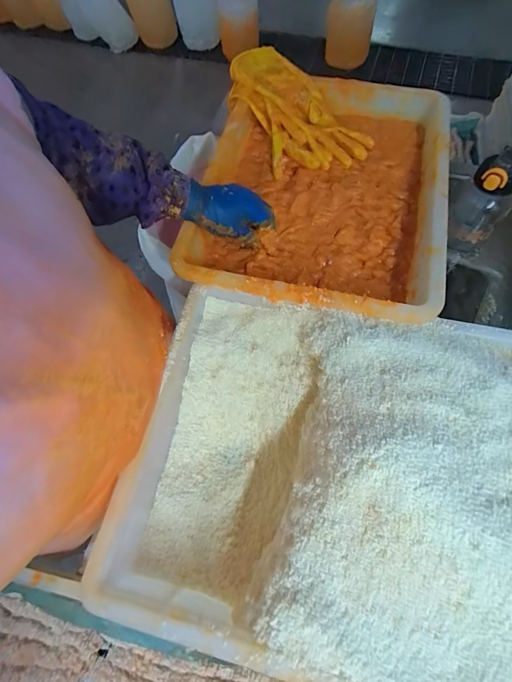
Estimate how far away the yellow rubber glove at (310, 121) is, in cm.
67.3
